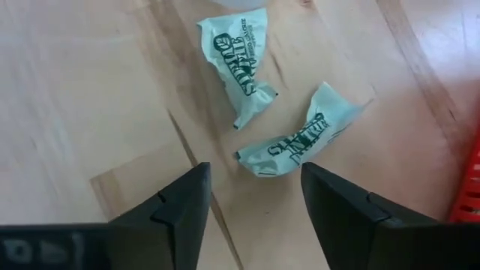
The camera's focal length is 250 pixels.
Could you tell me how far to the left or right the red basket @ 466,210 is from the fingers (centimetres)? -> right: 9.5 centimetres
